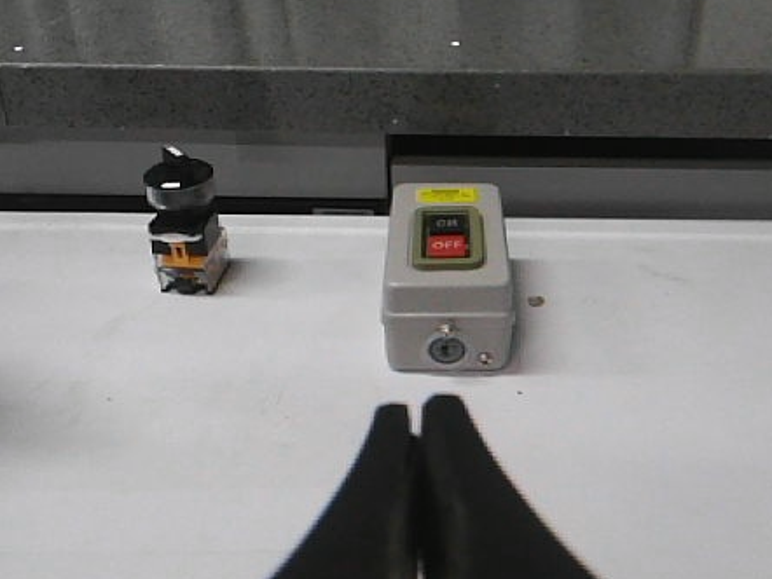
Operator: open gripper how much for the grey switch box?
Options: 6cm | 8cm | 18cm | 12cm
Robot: 6cm
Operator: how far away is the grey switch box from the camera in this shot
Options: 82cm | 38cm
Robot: 38cm
